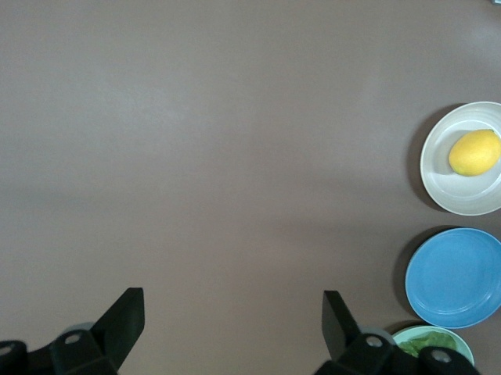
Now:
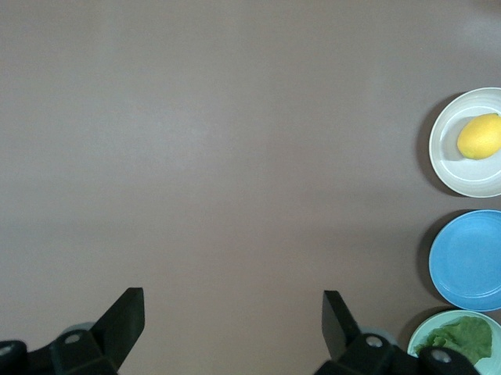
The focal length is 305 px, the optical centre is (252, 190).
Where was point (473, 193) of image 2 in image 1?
[457, 209]
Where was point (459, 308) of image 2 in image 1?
[428, 323]
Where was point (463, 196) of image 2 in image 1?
[448, 212]
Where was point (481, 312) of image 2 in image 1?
[449, 328]
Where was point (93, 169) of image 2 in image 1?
[50, 145]
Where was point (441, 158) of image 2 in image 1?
[431, 170]
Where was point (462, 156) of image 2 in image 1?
[452, 171]
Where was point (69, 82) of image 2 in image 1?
[24, 38]
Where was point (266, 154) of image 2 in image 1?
[248, 147]
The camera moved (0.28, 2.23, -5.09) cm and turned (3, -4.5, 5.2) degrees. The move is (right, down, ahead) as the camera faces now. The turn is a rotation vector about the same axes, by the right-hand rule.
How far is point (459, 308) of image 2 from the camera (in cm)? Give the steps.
In image 1: (428, 323)
Lens distortion: small
With the camera's turn undone = (428, 323) rotated by (-3, 4.5, -5.2) degrees = (480, 331)
Shift in y = 331 − 308 = 23 px
Pixels from centre = 331 − 190 = 141 px
Depth = (focal length × move down − pixels from centre × move ahead) ÷ shift = (305 × 2.23 − 141 × (-5.09)) ÷ 23 = (680.15 − (-717.69)) ÷ 23 = 1397.84 ÷ 23 = 60.8 cm
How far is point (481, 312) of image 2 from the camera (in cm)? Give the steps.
In image 1: (449, 328)
Lens distortion: small
With the camera's turn undone = (449, 328) rotated by (-3, 4.5, -5.2) degrees = (504, 335)
Shift in x = 504 − 481 = 23 px
Pixels from centre = 504 − 252 = 252 px
Depth = (focal length × move right − pixels from centre × move ahead) ÷ shift = (305 × 0.28 − 252 × (-5.09)) ÷ 23 = (85.4 − (-1282.68)) ÷ 23 = 1368.08 ÷ 23 = 59.5 cm
